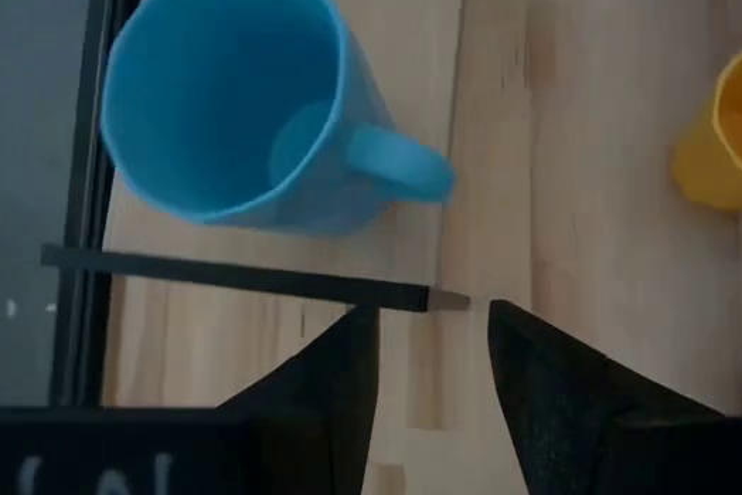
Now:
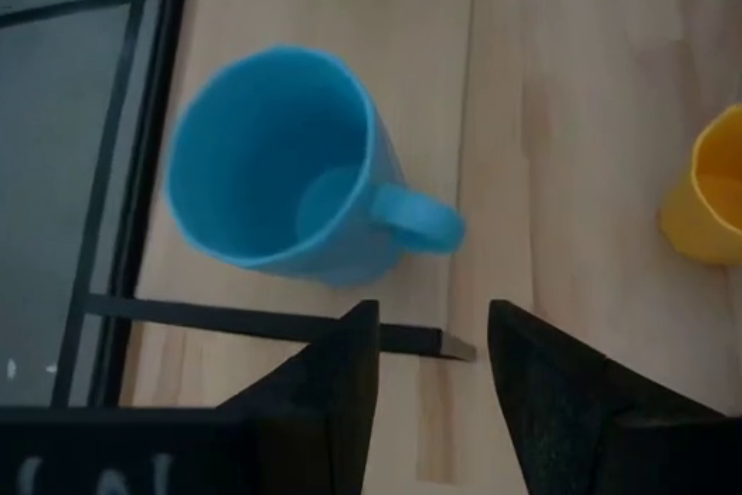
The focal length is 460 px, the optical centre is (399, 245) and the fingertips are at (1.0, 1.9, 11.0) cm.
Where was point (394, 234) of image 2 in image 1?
[376, 180]
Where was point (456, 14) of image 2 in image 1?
out of view
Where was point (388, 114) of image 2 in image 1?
[369, 41]
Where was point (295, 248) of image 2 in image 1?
[254, 202]
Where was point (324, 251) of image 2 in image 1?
[293, 203]
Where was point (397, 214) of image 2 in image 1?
[375, 161]
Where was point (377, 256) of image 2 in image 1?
[358, 205]
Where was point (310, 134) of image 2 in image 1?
[280, 65]
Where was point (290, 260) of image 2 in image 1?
[250, 214]
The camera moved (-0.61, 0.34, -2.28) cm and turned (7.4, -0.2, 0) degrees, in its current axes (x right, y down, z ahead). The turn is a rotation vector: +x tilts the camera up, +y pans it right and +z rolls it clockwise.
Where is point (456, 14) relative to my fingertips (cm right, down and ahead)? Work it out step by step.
In image 1: out of view, so can't triangulate
Estimated depth ~ 27.0 cm
Right of the camera = (x - centre x) * depth / focal length = (456 - 399) * 27.0 / 460 = 3.3 cm
Down from the camera = (y - centre y) * depth / focal length = (14 - 245) * 27.0 / 460 = -13.6 cm
Offset = (right, down, depth) - fingertips = (3.3, -13.6, 27.0) - (1.0, 1.9, 11.0) = (2.3, -15.5, 16.0) cm
Would the fingertips close on that exact spot? no
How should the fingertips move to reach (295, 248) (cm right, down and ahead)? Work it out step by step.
In image 1: (254, 202)
Lens distortion: small
Without the rotation = (254, 202) rotated by (-7.4, 0.2, 0) degrees = (256, 262)
Disparity in x = 256 - 295 = -39 px
Pixels from centre = 256 - 399 = -143 px
Depth = (focal length * move right - pixels from centre * move ahead) / disparity = (460 * (-0.61) - (-143) * (-2.28)) / (-39) = (-280.6 - 326.04) / (-39) = -606.64 / (-39) = 15.6 cm
Right of the camera = (x - centre x) * depth / focal length = (295 - 399) * 15.6 / 460 = -3.5 cm
Down from the camera = (y - centre y) * depth / focal length = (248 - 245) * 15.6 / 460 = 0.1 cm
Offset = (right, down, depth) - fingertips = (-3.5, 0.1, 15.6) - (1.0, 1.9, 11.0) = (-4.5, -1.8, 4.6) cm
Would the fingertips close on that exact spot? no
